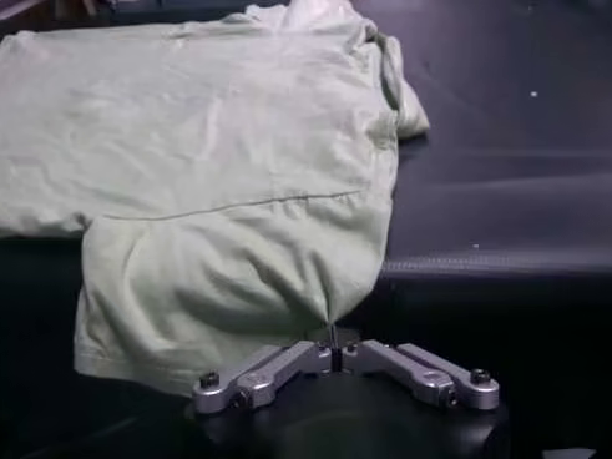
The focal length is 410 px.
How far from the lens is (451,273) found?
0.233m

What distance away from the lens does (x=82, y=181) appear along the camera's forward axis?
1.002 feet

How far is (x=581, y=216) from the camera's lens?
0.254 metres

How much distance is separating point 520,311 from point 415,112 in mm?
179

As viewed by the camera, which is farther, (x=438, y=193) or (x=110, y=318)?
(x=438, y=193)

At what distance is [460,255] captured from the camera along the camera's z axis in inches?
9.42

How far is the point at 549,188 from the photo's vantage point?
0.904ft

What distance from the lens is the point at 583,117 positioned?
1.110 ft

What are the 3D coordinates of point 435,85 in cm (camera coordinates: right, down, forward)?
(12.7, -14.1, 40.3)

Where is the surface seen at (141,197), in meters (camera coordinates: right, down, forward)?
(-0.114, -0.022, 0.286)

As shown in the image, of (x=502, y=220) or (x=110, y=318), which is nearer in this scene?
(x=110, y=318)

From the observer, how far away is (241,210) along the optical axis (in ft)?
0.872

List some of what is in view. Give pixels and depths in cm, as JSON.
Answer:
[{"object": "T-shirt", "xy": [198, 150], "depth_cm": 32.7}]

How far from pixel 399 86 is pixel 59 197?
280 millimetres

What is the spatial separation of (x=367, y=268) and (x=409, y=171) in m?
0.105

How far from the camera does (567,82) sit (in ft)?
1.273

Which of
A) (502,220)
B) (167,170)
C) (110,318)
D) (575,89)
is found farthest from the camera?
(575,89)

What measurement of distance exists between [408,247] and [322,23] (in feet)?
1.358
